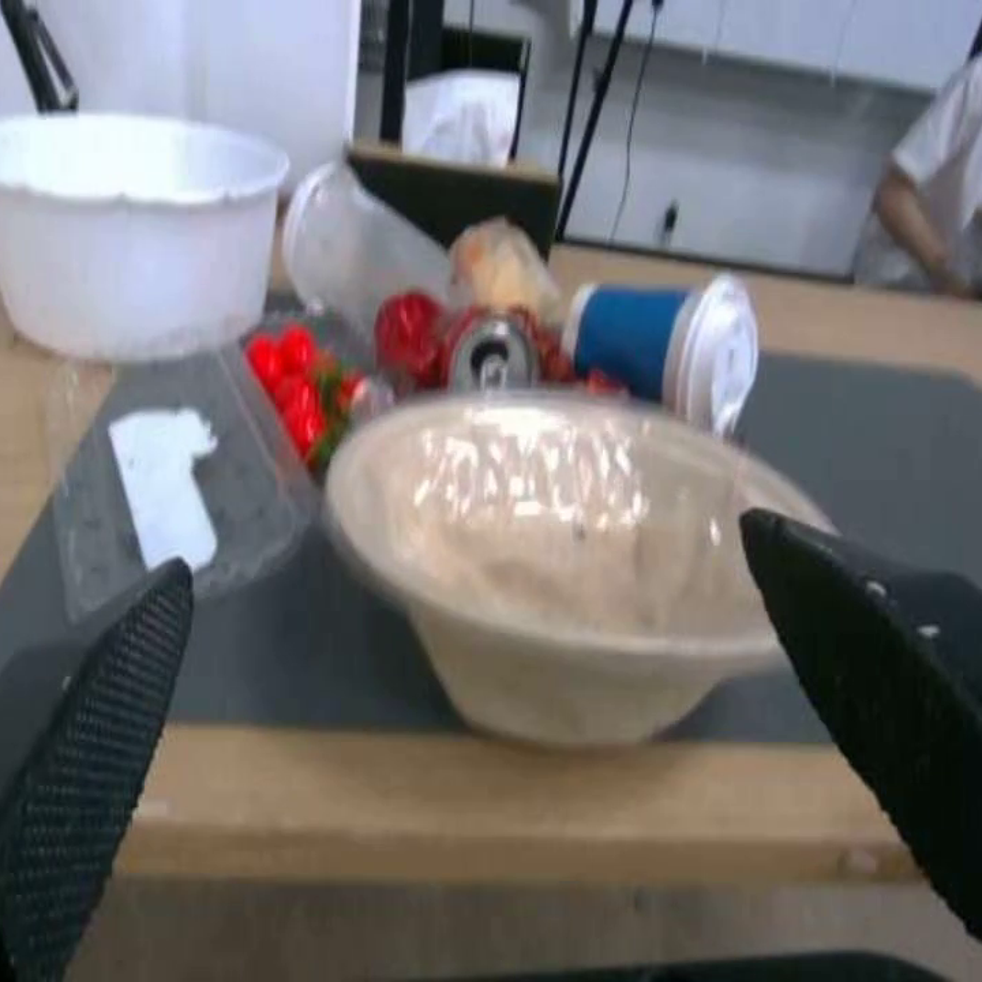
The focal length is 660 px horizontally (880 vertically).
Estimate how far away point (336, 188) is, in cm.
50.4
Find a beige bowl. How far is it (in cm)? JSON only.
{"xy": [550, 533], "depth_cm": 30.4}
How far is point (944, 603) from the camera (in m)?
0.084
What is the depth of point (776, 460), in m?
0.454
